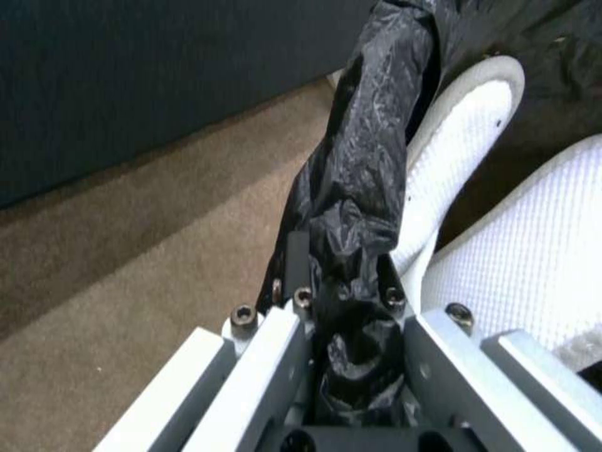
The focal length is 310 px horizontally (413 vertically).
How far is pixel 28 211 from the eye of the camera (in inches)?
17.48

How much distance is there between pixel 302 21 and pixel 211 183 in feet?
0.947

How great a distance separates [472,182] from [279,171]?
50.7 centimetres

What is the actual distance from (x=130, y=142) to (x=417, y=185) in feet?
0.972

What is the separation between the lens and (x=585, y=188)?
167 millimetres

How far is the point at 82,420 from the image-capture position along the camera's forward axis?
1.198 feet

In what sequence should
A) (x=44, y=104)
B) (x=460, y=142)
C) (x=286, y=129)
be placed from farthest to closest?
(x=286, y=129) > (x=44, y=104) > (x=460, y=142)

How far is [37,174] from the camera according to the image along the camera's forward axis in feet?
0.896

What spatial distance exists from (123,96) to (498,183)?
1.048 ft

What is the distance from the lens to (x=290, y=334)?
82 millimetres

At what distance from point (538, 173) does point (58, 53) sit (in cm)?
33.9

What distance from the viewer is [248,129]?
70.3 cm

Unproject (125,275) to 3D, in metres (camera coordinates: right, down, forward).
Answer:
(-0.263, 0.060, 0.459)

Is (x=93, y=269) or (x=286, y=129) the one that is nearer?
(x=93, y=269)

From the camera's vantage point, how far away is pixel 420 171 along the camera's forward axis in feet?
0.522

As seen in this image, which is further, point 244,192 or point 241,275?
point 244,192

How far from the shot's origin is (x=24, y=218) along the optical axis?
438 millimetres

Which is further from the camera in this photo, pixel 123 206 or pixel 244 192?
pixel 244 192

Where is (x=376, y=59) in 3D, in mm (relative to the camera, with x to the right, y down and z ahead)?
(30, -48, 123)

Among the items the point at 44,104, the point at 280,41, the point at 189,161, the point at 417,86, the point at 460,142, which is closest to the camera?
the point at 417,86

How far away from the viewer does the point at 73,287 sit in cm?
42.4

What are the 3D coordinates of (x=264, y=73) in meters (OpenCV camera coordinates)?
(-0.052, -0.152, 0.425)

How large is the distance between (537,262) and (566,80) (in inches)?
2.84
